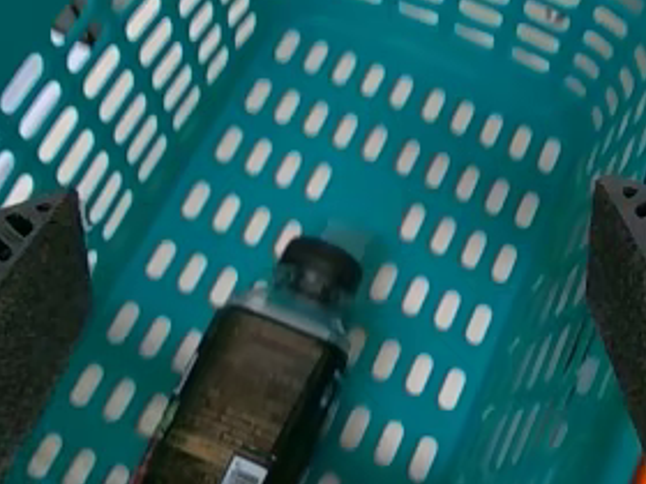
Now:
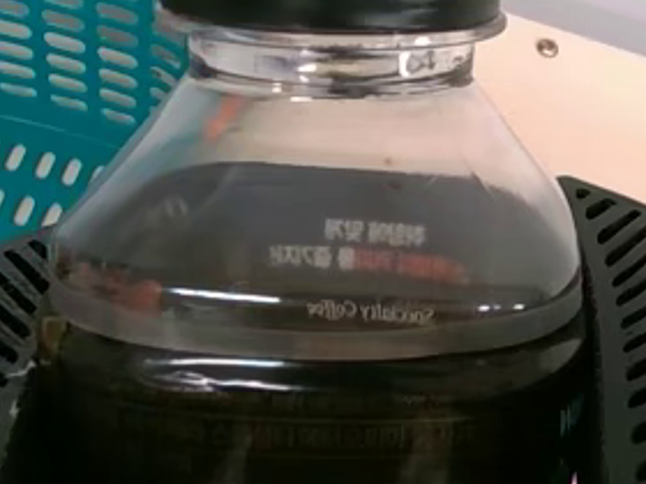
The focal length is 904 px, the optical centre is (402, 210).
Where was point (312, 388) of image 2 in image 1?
moved
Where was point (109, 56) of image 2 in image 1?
out of view
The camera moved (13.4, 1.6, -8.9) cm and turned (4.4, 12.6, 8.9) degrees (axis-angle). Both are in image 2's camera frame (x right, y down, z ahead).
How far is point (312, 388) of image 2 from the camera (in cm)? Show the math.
In image 1: it moved, so can't triangulate
Depth by eye ≈ 8.3 cm
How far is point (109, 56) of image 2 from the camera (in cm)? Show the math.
In image 1: out of view, so can't triangulate
Depth by eye ≈ 54.8 cm
